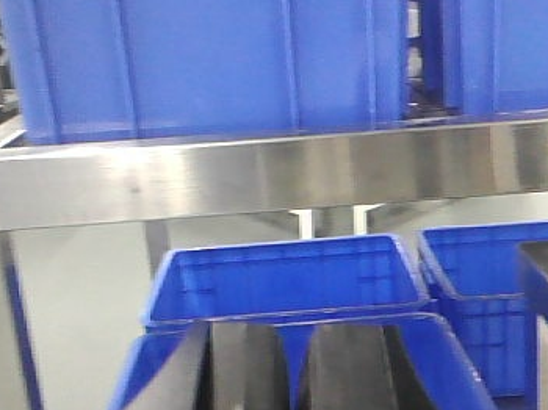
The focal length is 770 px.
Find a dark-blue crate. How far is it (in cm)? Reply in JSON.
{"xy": [329, 277], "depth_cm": 143.0}
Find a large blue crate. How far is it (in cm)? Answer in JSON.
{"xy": [468, 265], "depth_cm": 142.2}
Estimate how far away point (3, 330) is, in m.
0.636
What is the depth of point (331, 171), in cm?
60.7
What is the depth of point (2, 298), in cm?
62.8
